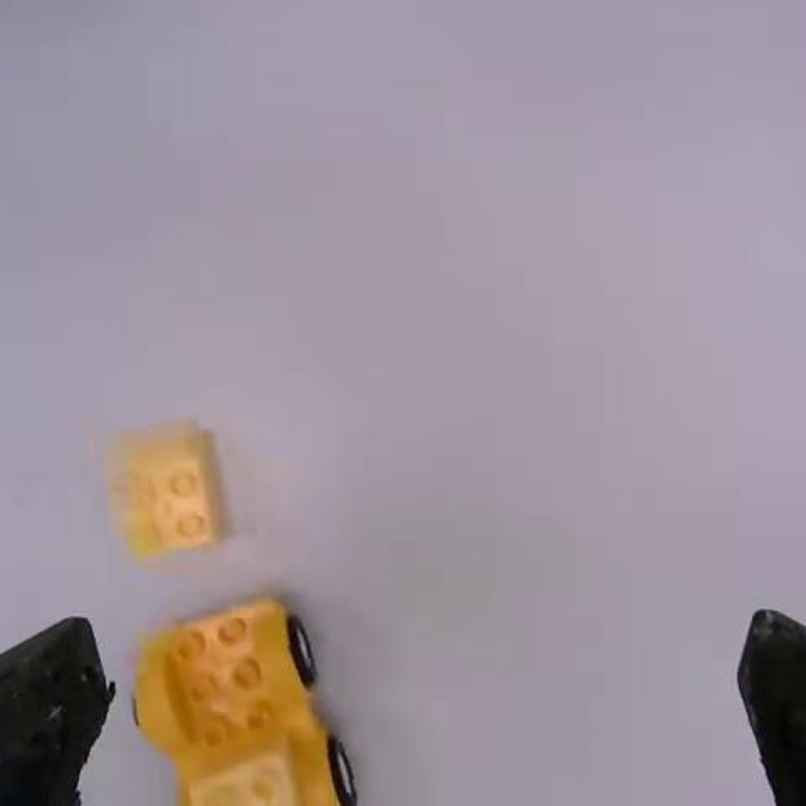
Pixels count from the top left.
Q1. How close are the fingertips to the studded block, distance-wise?
A1. About 17.3 cm.

